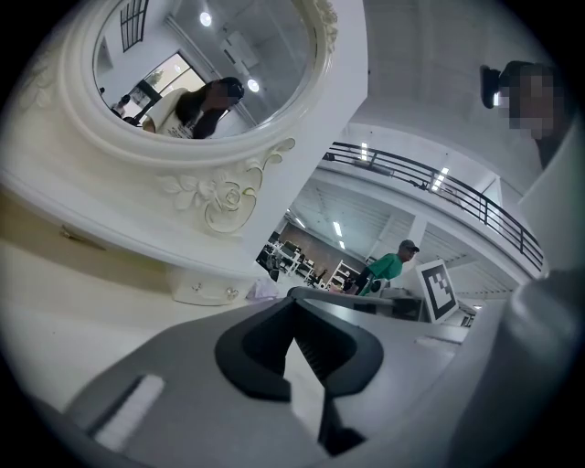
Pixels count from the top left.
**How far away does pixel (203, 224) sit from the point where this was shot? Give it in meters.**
Somewhere near 0.27m.

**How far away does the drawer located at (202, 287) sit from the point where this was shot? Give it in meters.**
Somewhere near 0.19m.

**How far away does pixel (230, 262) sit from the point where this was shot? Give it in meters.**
Somewhere near 0.24m.

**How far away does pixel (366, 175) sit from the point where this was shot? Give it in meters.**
Somewhere near 2.21m.

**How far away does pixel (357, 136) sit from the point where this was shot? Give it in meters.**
Somewhere near 3.72m.

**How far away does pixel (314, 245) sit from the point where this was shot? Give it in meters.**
Somewhere near 5.22m.

